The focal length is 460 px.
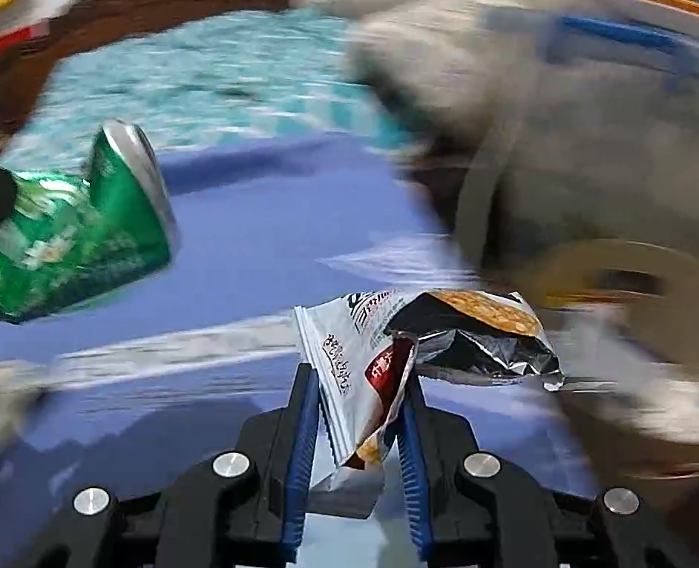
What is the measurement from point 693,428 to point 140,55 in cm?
215.5

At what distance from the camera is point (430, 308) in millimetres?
122

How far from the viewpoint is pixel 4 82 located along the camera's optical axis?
157.7cm

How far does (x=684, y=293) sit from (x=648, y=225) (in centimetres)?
9.8

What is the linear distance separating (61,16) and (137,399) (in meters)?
2.303

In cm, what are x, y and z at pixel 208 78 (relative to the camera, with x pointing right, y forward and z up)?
(-44.6, 129.5, 64.7)

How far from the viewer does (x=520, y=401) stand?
0.647ft

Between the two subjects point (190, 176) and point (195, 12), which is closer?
point (190, 176)

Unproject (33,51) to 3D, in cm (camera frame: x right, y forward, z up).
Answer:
(-153.1, 160.5, 110.8)

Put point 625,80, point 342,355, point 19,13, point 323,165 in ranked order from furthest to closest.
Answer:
point 19,13 → point 323,165 → point 625,80 → point 342,355

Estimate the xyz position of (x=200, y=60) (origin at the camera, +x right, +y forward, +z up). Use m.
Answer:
(-0.630, 1.693, 0.938)

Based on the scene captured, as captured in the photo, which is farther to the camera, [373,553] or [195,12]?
[195,12]

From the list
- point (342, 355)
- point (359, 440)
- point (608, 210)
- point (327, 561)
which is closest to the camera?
point (359, 440)

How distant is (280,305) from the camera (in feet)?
0.957

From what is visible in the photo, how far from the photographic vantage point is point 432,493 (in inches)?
2.80

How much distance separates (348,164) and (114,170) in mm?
410

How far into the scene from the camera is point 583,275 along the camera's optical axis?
347mm

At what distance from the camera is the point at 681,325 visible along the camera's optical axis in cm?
31.2

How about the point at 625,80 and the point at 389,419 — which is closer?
the point at 389,419

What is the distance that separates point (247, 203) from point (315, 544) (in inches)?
14.46

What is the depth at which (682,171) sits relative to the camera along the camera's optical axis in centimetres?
32.4

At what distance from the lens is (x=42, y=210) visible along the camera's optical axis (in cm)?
11.8

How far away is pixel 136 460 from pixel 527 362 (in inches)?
6.96
